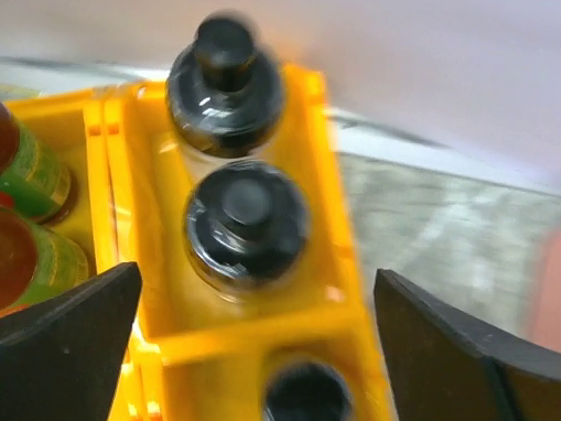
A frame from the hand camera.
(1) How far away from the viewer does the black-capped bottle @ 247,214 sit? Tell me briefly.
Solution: Roughly 164 millimetres from the viewpoint.
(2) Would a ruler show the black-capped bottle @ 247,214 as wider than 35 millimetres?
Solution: yes
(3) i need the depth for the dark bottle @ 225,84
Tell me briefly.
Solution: 183 millimetres from the camera.
